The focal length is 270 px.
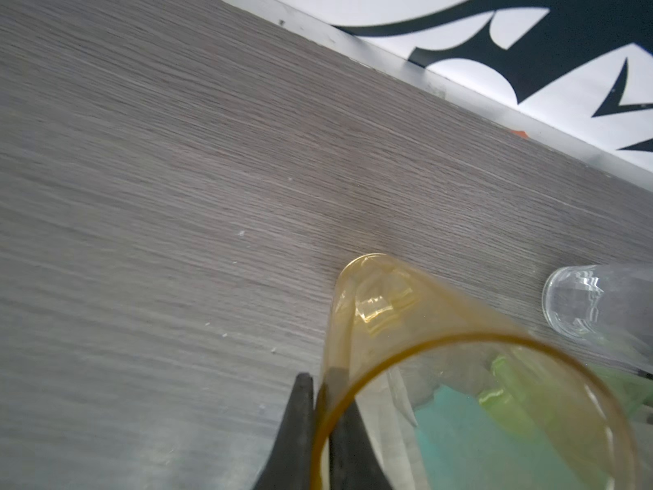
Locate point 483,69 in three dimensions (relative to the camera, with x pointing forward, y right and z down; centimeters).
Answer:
(24.6, 14.2, -14.9)

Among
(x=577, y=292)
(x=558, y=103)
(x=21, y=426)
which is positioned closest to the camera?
(x=21, y=426)

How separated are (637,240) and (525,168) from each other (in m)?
0.147

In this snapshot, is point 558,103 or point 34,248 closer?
point 34,248

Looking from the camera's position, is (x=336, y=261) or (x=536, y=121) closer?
(x=336, y=261)

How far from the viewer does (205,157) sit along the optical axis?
207 millimetres

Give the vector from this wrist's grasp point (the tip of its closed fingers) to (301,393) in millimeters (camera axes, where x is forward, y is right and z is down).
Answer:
(-14, -4, -6)

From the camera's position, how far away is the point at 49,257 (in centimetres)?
18.7

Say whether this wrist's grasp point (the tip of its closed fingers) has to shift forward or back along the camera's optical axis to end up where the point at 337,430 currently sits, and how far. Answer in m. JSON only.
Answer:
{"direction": "back", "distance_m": 0.027}

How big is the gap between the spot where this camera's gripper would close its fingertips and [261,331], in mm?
128

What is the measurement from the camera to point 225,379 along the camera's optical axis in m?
0.209

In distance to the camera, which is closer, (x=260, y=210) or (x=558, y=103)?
(x=260, y=210)

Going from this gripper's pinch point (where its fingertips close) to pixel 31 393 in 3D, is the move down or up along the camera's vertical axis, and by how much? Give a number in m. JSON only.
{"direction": "down", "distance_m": 0.047}

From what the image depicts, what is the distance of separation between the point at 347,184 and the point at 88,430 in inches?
9.96

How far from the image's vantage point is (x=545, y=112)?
0.270 m

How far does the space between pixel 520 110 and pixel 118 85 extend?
0.360 metres

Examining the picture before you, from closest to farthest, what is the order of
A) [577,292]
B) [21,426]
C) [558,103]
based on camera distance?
[21,426] → [577,292] → [558,103]

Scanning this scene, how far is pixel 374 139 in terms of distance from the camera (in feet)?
0.769

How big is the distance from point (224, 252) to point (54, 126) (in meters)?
0.146

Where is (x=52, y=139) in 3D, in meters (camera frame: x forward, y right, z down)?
(0.188, -0.197, -0.071)

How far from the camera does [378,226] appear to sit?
0.234m

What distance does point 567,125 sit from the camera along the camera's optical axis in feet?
0.909

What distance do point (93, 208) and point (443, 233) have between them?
27.8cm

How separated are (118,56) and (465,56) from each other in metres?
0.284

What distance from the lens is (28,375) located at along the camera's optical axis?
0.185m

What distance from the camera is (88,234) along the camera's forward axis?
19.2cm

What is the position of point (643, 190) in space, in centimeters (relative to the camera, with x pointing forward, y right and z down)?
(29.3, 33.3, -5.4)
